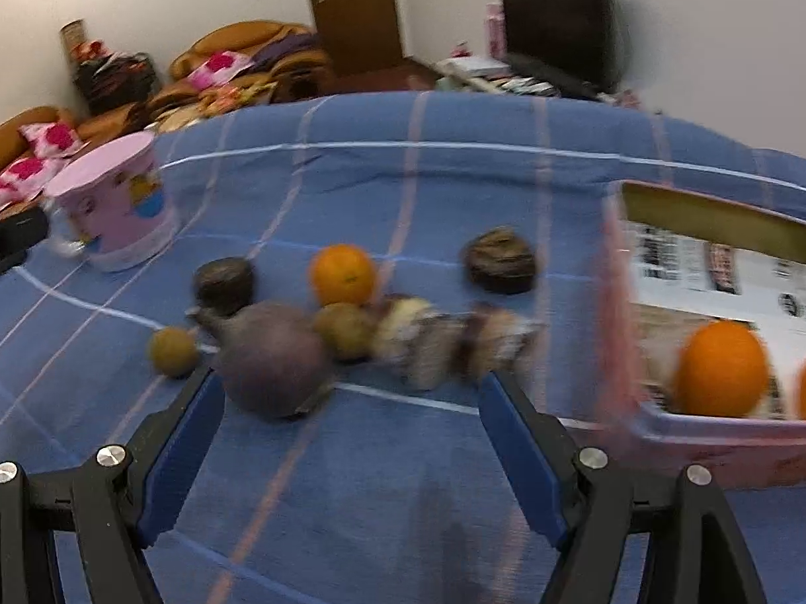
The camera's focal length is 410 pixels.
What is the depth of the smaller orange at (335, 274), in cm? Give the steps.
Actual size ~ 3.4 cm
Endpoints: (309, 276), (376, 273)
Size in the image = sqrt((376 - 309)**2 + (276 - 273)**2) = 67 px
Depth = focal length * actual size / size in the image = 410 * 3.4 / 67 = 20.8 cm
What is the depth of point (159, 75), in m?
3.639
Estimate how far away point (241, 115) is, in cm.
35.4
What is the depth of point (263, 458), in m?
0.152
